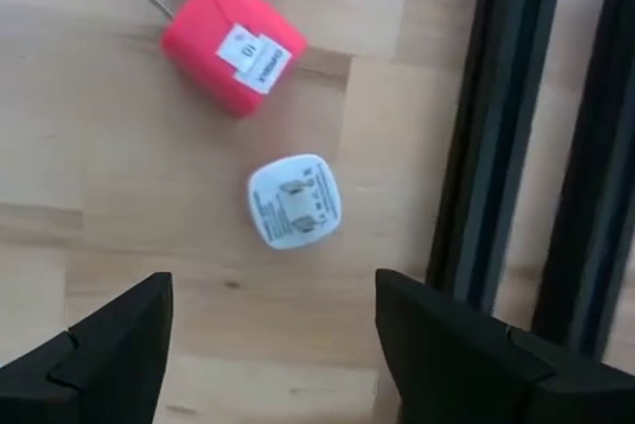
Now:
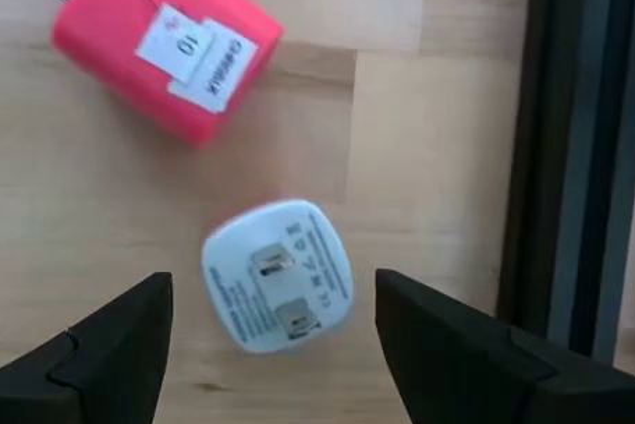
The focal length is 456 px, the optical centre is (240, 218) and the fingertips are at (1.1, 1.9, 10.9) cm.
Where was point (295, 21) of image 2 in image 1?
[313, 34]
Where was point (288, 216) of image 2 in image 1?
[305, 164]
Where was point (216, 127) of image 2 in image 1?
[260, 104]
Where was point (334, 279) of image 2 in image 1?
[329, 205]
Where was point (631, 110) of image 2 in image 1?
[523, 113]
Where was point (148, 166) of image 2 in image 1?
[203, 128]
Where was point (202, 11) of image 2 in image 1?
[259, 29]
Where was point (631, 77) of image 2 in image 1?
[525, 91]
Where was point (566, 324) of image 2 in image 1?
[472, 255]
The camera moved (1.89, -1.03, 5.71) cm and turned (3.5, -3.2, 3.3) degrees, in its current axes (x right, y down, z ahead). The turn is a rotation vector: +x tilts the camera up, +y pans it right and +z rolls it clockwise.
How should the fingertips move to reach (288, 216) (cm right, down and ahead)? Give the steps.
Same point in image 1: (305, 164)
Lens distortion: small
Corrected for the turn = (305, 164) rotated by (-3.5, 3.2, -3.3) degrees = (328, 187)
Disparity in x = 328 - 288 = 40 px
Pixels from centre = 328 - 240 = 88 px
Depth = (focal length * move right - pixels from centre * move ahead) / disparity = (456 * 1.89 - 88 * 5.71) / 40 = (861.84 - 502.48) / 40 = 359.36 / 40 = 9.0 cm
Right of the camera = (x - centre x) * depth / focal length = (288 - 240) * 9.0 / 456 = 0.9 cm
Down from the camera = (y - centre y) * depth / focal length = (216 - 218) * 9.0 / 456 = 0.0 cm
Offset = (right, down, depth) - fingertips = (0.9, 0.0, 9.0) - (1.1, 1.9, 10.9) = (-0.2, -1.9, -1.9) cm
Between the fingers? no
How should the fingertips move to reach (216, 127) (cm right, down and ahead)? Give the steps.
Same point in image 1: (260, 104)
Lens distortion: small
Corrected for the turn = (260, 104) rotated by (-3.5, 3.2, -3.3) degrees = (279, 131)
Disparity in x = 279 - 216 = 63 px
Pixels from centre = 279 - 240 = 39 px
Depth = (focal length * move right - pixels from centre * move ahead) / disparity = (456 * 1.89 - 39 * 5.71) / 63 = (861.84 - 222.69) / 63 = 639.15 / 63 = 10.1 cm
Right of the camera = (x - centre x) * depth / focal length = (216 - 240) * 10.1 / 456 = -0.5 cm
Down from the camera = (y - centre y) * depth / focal length = (127 - 218) * 10.1 / 456 = -2.0 cm
Offset = (right, down, depth) - fingertips = (-0.5, -2.0, 10.1) - (1.1, 1.9, 10.9) = (-1.6, -3.9, -0.8) cm
Between the fingers? no
